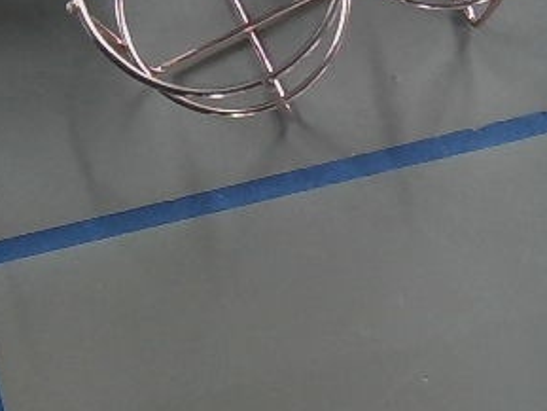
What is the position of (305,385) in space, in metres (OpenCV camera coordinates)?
(0.014, 0.078, 0.382)

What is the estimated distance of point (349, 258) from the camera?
1.248 ft

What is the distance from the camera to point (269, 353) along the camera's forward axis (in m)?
0.383

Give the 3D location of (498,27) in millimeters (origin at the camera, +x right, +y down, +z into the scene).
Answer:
(97, -76, 375)

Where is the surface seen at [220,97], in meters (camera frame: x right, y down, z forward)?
(-0.023, -0.047, 0.385)

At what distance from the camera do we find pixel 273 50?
1.254 feet

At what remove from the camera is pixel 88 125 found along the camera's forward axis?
39.0 cm

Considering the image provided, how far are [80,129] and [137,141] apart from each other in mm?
25

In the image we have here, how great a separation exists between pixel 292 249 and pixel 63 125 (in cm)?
11.3

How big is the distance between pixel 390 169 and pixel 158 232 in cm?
10.5

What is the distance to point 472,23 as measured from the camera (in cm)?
37.5

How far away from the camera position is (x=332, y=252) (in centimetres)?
38.1

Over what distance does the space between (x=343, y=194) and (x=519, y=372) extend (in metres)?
0.108

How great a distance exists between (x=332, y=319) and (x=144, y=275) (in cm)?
8.4

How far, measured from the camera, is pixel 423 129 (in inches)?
14.87

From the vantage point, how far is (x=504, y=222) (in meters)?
0.375

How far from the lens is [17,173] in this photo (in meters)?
0.392

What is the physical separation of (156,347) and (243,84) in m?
0.121
